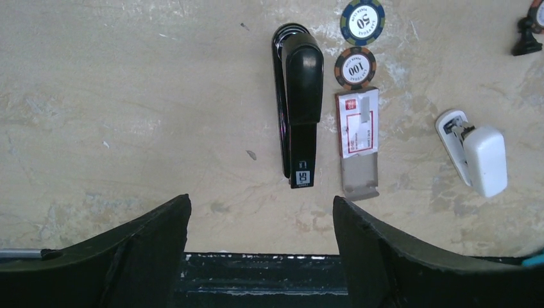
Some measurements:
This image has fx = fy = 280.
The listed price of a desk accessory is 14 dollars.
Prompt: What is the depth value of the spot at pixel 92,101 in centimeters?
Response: 25.7 cm, roughly.

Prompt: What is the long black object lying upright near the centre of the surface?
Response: A stapler.

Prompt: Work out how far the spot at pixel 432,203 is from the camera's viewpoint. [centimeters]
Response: 34.6 cm, roughly.

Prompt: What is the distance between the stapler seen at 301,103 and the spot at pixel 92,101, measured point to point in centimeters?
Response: About 19.9 cm, straight-line.

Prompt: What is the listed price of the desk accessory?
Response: 14 dollars.

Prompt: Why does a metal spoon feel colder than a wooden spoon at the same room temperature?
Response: Metal conducts heat away from the hand more quickly than wood does.

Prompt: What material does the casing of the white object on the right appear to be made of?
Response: The casing appears to be made of plastic.

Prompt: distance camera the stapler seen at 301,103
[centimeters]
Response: Depth: 21.1 cm.

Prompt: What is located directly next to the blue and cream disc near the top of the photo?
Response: A dark disc with orange markings and the number 100 is next to it.

